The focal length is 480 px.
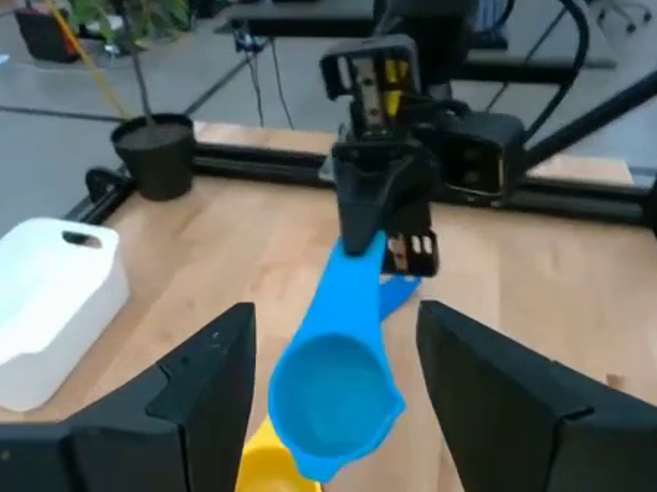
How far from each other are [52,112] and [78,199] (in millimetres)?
1269

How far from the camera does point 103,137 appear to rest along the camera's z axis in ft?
9.30

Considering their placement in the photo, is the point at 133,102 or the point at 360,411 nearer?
the point at 360,411

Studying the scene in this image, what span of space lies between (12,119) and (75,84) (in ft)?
2.10

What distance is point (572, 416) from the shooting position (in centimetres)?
6.0

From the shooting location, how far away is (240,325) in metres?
0.09

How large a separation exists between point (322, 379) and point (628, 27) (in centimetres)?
443.8

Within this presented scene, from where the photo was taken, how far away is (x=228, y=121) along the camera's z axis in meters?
2.90

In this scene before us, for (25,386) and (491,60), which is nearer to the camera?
(25,386)

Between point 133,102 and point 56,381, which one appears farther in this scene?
point 133,102

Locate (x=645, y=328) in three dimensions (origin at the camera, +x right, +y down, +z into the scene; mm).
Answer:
(322, 84, 504)

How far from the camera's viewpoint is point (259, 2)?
1049 mm

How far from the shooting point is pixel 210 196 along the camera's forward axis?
2.334ft

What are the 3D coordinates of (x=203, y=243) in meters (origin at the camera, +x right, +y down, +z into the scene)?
(-0.168, -0.004, 0.625)

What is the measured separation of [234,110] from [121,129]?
8.074 ft

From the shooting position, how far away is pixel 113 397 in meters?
0.06

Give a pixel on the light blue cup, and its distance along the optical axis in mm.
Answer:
[328,397], 242 mm

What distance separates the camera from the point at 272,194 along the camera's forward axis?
0.71 meters

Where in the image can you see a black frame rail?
(263, 160)
